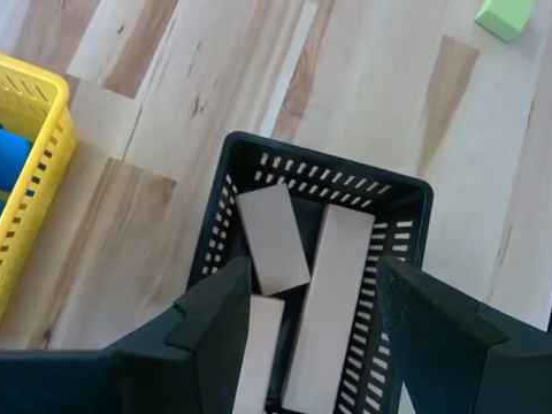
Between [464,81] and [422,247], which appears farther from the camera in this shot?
[464,81]

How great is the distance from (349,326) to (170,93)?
0.595 ft

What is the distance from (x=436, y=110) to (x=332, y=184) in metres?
0.113

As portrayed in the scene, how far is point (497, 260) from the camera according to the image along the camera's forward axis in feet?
0.843

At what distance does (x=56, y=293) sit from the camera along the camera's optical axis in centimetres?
21.6

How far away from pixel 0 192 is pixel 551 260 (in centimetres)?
36.6

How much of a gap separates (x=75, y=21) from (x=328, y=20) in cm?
16.6

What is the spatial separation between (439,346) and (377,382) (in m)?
0.139

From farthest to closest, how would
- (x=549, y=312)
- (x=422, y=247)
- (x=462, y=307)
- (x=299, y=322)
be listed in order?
(x=549, y=312)
(x=299, y=322)
(x=422, y=247)
(x=462, y=307)

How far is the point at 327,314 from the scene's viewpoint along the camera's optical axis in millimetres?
219

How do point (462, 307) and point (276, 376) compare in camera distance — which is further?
point (276, 376)

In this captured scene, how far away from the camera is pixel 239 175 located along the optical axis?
213 mm

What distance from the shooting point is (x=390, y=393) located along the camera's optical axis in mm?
182

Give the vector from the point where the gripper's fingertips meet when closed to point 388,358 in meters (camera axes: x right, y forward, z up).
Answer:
(0.045, 0.080, -0.058)

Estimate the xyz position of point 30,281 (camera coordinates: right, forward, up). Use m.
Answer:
(-0.141, 0.215, -0.043)

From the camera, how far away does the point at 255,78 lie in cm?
24.8

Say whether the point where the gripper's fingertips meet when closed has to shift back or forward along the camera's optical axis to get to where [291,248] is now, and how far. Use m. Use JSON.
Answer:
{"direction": "forward", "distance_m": 0.109}

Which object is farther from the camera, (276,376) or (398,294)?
(276,376)

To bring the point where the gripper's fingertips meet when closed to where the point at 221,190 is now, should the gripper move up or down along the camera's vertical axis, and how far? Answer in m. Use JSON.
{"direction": "up", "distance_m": 0.028}

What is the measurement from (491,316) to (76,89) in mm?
249

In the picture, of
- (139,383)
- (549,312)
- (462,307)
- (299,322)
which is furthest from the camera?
(549,312)

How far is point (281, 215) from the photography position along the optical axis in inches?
8.56

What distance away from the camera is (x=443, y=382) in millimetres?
70

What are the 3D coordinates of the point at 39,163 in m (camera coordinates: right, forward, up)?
(-0.116, 0.185, 0.021)

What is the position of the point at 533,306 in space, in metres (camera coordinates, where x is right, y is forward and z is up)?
(0.182, 0.257, -0.071)

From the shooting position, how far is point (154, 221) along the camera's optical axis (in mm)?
228

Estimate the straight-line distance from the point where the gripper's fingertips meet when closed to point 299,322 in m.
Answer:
0.120
